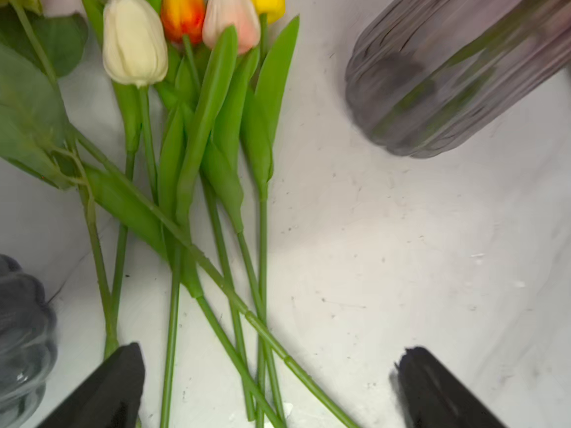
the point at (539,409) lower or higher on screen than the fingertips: lower
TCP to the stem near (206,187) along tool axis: 0.13 metres
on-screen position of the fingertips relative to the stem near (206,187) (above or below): below
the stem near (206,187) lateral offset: left 0.05 metres
